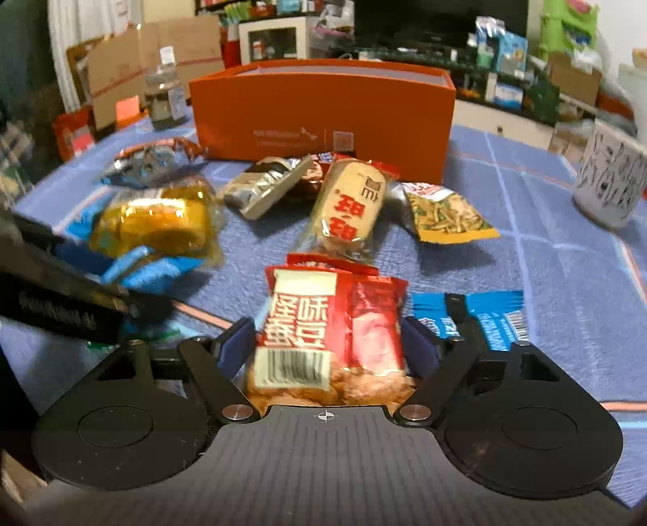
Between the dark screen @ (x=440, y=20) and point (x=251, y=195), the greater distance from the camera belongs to the dark screen @ (x=440, y=20).
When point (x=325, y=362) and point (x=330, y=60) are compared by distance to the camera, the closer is point (x=325, y=362).
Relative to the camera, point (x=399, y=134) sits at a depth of 9.9 inches.
